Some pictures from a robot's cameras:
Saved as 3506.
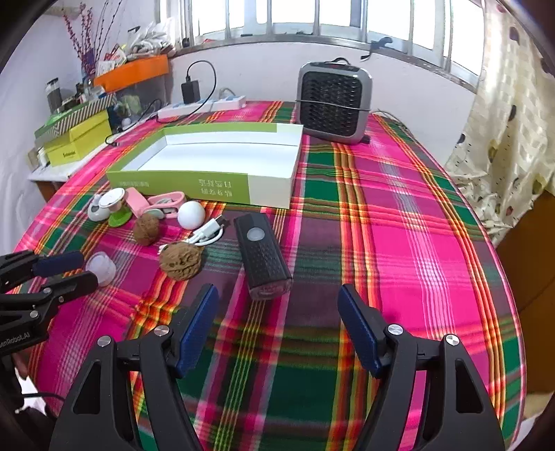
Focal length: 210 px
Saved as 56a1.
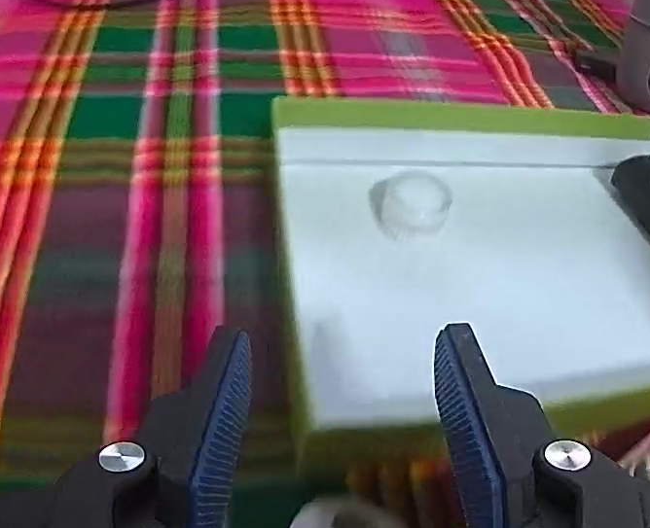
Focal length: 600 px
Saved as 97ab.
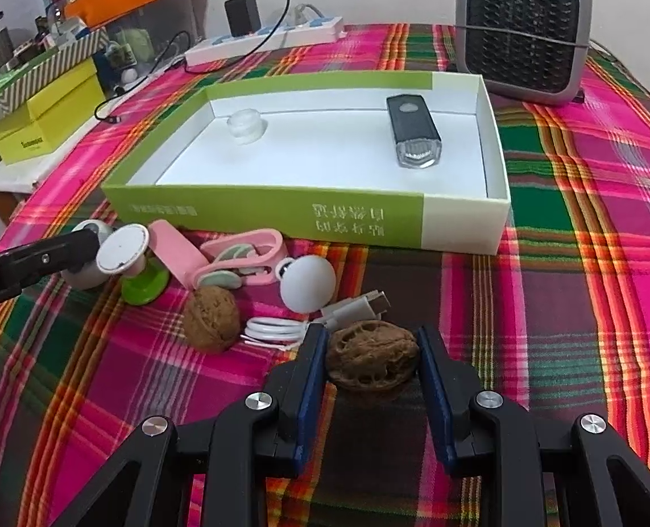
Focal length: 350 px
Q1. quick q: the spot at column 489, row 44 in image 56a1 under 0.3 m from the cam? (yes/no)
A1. No

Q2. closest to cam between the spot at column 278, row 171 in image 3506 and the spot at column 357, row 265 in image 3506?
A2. spot at column 357, row 265 in image 3506

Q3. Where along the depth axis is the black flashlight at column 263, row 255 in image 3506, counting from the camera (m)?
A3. 0.14

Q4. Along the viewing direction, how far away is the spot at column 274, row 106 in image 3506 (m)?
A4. 0.49

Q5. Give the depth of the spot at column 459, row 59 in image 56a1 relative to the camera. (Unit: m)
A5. 0.35

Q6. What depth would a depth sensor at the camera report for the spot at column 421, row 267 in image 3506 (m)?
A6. 0.15

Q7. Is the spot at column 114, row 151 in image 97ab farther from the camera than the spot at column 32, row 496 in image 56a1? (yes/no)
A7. Yes

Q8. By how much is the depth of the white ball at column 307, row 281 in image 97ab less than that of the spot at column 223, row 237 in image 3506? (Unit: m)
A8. 0.04

